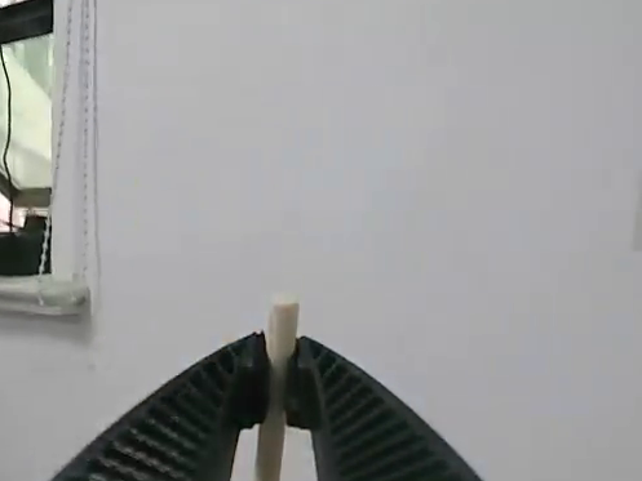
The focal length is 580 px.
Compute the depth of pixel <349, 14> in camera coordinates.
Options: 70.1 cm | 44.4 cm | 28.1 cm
44.4 cm
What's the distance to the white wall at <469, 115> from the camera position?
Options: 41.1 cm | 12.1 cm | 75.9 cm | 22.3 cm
41.1 cm
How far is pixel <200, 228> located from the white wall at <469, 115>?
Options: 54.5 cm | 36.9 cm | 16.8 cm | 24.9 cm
24.9 cm
